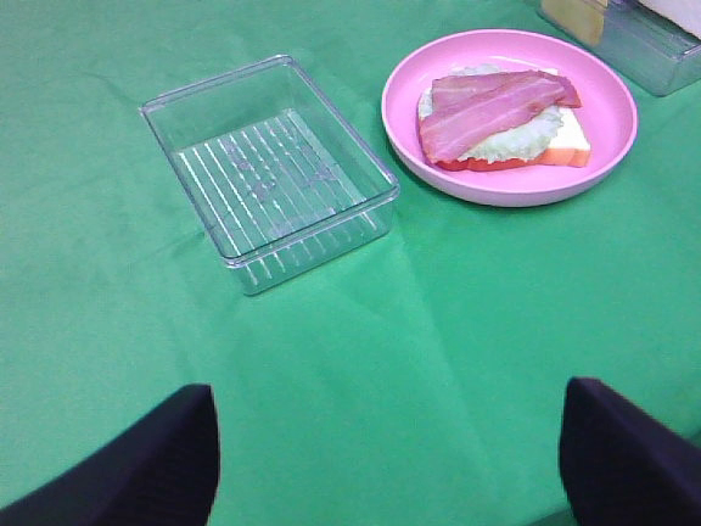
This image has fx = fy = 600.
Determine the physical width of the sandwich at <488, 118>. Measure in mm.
Around 131 mm across.
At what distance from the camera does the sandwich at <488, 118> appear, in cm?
49.1 cm from the camera.
